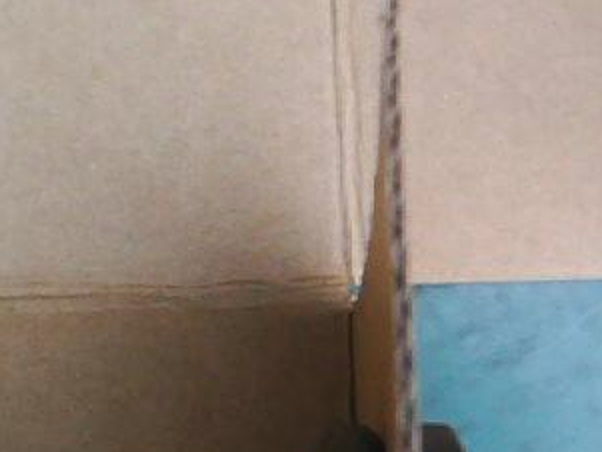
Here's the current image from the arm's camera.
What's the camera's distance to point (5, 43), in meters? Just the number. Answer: 0.167
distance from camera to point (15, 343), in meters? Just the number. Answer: 0.165
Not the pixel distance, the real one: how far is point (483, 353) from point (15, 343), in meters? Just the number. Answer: 0.079
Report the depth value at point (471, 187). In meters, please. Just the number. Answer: 0.170
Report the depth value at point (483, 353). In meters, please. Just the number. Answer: 0.173
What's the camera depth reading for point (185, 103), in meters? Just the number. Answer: 0.168
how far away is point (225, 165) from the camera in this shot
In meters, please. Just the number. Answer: 0.168
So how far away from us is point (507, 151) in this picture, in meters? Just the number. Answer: 0.171
